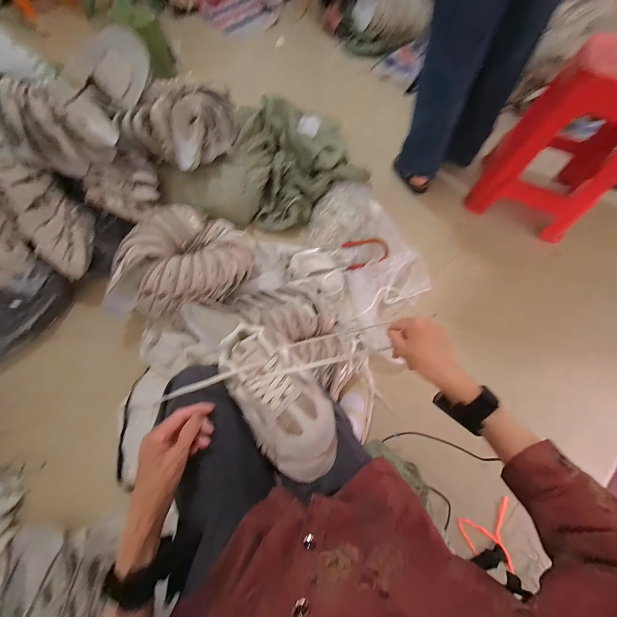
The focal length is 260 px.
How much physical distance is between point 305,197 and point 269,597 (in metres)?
1.06

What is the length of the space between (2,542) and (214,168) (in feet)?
3.87

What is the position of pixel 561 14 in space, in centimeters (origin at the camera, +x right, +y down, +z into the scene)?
(99.2, -115.4, 102.3)

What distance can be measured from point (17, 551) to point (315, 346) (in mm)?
840

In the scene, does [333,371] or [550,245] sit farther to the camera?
[550,245]

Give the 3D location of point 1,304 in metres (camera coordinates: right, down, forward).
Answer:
(-0.908, -0.011, 0.771)

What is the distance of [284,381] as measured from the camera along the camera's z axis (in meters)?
0.41

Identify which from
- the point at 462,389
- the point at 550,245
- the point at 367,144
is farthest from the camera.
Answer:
the point at 367,144

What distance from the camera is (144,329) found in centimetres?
86.2

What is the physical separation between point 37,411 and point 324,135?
1.40 metres

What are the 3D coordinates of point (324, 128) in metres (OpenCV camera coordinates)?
(0.068, -0.745, 1.077)

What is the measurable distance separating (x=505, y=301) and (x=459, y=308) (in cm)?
19.9

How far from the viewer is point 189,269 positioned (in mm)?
760

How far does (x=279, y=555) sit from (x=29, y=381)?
1.00 meters

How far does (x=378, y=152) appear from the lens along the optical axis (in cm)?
129.9

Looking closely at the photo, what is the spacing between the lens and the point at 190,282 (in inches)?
30.19

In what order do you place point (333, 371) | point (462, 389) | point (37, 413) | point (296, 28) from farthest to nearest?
point (296, 28) > point (37, 413) > point (333, 371) > point (462, 389)

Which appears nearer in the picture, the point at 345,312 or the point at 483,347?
the point at 345,312

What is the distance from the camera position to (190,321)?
80.9 cm

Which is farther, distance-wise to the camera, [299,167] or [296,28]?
[296,28]

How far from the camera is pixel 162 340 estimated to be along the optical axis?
845 mm

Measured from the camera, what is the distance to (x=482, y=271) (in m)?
1.23

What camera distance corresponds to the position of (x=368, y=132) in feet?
4.12
